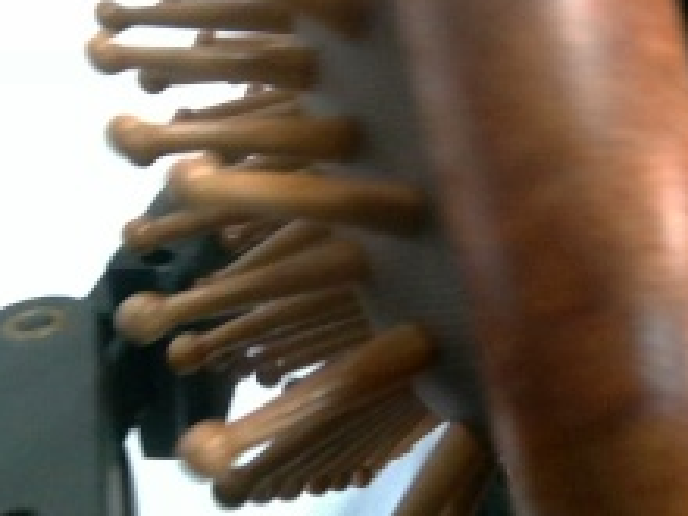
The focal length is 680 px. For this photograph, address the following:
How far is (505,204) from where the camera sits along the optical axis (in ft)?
0.180

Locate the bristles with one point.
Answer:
(258, 186)

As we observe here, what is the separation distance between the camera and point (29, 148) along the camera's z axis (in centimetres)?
25.5

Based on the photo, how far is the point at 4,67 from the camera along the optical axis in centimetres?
26.5

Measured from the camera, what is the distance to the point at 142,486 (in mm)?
219

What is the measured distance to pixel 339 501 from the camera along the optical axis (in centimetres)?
26.9

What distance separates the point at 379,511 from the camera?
28.0 centimetres

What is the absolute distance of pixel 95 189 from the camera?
0.266 meters
